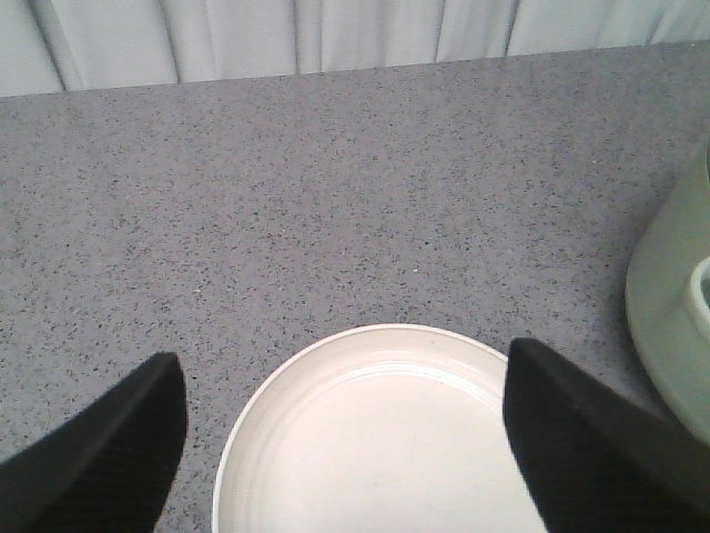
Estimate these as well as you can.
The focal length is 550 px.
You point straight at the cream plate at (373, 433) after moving 2.0 cm right and 14.8 cm down.
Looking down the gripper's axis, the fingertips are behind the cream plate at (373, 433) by 15.4 cm.
